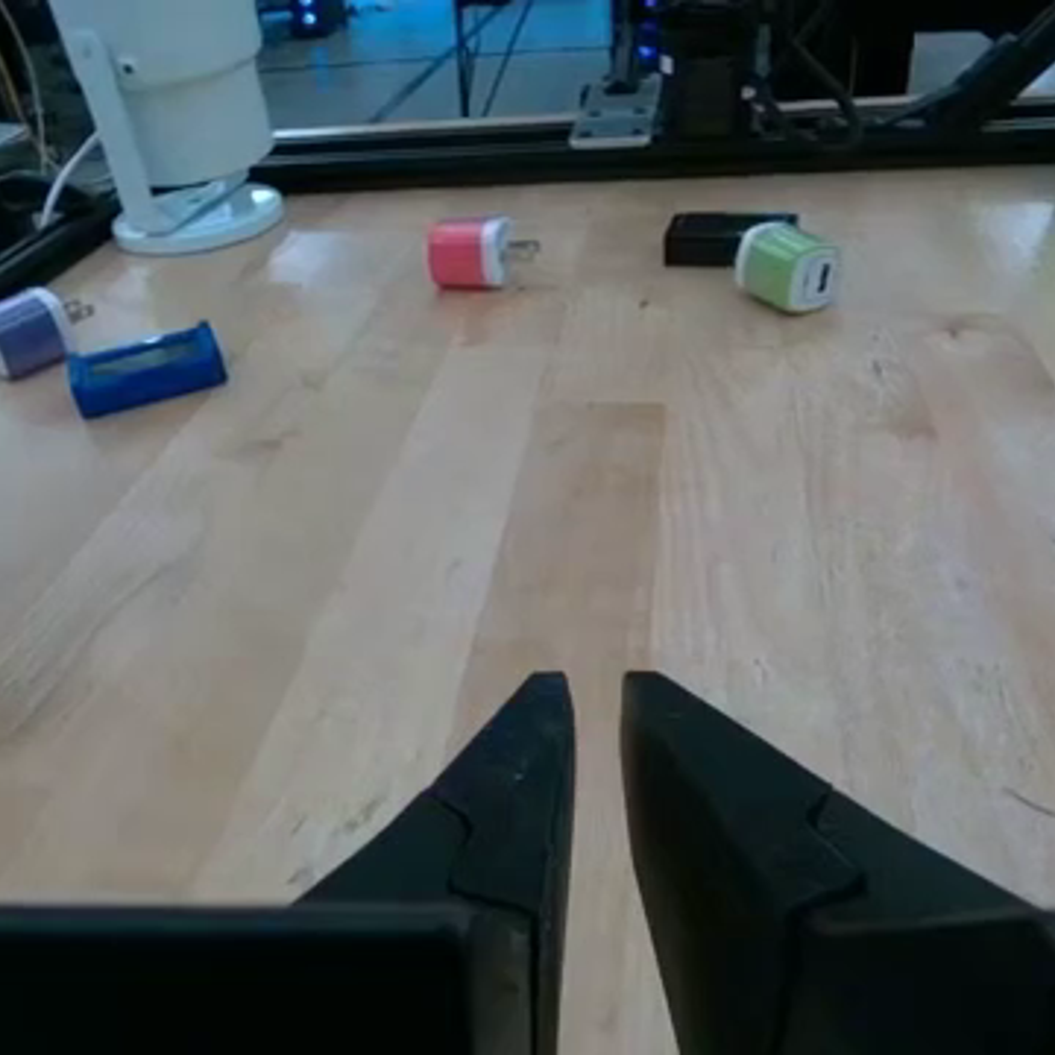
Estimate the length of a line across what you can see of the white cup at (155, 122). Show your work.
Physical span ≈ 9.6 cm
Opposite edges: (94, 131), (265, 108)
Span in pixels = √((265 - 94)² + (131 - 108)²) = 173 px
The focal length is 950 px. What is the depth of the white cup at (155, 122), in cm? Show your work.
Distance = focal length × physical span / span in pixels = 950 × 9.6 / 173 = 52.7 cm
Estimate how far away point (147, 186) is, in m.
0.53
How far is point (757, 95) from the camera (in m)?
0.57
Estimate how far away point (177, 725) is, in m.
0.25
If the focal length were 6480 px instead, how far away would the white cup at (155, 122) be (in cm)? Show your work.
Distance = focal length × physical span / span in pixels = 6480 × 9.6 / 173 = 359.6 cm
